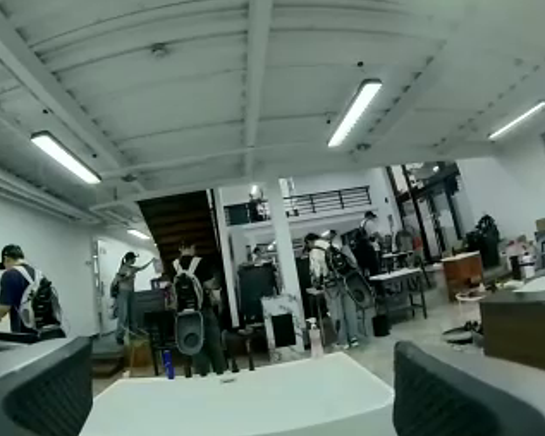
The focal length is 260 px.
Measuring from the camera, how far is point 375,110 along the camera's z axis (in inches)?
123.99

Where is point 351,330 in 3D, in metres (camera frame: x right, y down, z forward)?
(1.050, 1.449, 3.199)

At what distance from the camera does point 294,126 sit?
3203 mm

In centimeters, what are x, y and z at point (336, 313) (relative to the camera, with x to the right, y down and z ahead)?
(84.0, 122.6, 324.6)

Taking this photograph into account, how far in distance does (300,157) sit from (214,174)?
141.4cm

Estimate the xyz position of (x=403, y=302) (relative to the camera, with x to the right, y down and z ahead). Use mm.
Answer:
(2198, 1393, 4066)

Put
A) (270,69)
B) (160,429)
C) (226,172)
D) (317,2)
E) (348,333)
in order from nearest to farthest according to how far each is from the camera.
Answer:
(160,429) → (317,2) → (270,69) → (348,333) → (226,172)

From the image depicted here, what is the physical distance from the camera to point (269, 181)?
4067 millimetres

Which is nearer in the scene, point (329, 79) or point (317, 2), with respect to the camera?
point (317, 2)

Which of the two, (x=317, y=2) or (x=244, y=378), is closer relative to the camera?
(x=244, y=378)

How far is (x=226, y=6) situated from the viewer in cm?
146.4

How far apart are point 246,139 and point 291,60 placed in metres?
1.177

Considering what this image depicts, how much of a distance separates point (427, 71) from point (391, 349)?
3061 mm

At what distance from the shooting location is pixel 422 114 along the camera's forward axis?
11.033ft

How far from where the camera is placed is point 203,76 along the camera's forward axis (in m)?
2.070

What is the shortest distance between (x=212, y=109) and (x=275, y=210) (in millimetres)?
1857

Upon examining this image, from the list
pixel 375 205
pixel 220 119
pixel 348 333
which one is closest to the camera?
pixel 220 119

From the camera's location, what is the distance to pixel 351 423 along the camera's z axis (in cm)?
80.4

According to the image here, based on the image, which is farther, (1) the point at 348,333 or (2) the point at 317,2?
(1) the point at 348,333

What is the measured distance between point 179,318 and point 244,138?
2.225m

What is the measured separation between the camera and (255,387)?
1206 millimetres

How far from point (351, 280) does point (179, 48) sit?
311.3cm

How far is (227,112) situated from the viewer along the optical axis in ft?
8.741
